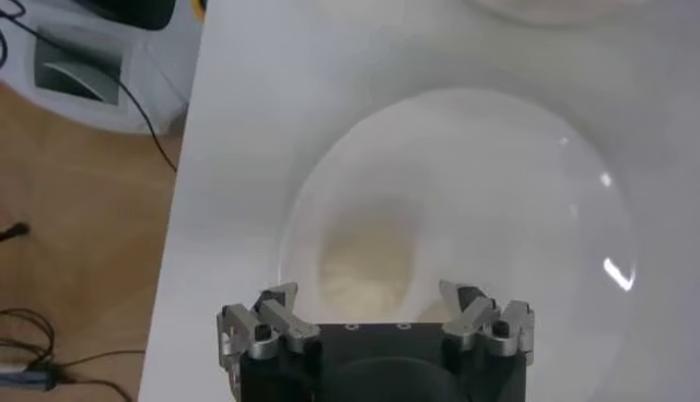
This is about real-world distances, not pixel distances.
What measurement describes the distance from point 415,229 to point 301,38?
0.187 meters

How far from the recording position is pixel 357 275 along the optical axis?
308mm

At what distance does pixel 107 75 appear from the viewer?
75.9 cm

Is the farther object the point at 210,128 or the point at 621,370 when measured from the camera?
the point at 621,370

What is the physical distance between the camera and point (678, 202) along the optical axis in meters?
0.344

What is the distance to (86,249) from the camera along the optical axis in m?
1.017

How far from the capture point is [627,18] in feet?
1.077

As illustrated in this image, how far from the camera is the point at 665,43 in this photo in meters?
0.334

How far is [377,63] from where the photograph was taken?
1.002 ft

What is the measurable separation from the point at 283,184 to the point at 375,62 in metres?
0.129

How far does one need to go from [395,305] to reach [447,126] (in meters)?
0.160

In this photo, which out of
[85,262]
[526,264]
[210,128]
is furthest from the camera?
[85,262]

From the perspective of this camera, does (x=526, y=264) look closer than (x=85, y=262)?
Yes

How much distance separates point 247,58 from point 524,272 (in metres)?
0.304

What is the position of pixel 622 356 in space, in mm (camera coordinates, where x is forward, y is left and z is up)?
(345, -261, -144)

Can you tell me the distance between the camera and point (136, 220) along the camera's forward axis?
40.51 inches

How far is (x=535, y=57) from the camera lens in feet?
1.051

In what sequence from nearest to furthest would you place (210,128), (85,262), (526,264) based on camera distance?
1. (210,128)
2. (526,264)
3. (85,262)

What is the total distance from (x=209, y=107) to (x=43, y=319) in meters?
1.118

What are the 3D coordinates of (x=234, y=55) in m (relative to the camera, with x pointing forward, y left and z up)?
(0.294, 0.097, 0.125)

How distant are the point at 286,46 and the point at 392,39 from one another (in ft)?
0.294

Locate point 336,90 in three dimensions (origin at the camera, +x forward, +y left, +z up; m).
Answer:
(0.303, 0.014, 0.099)
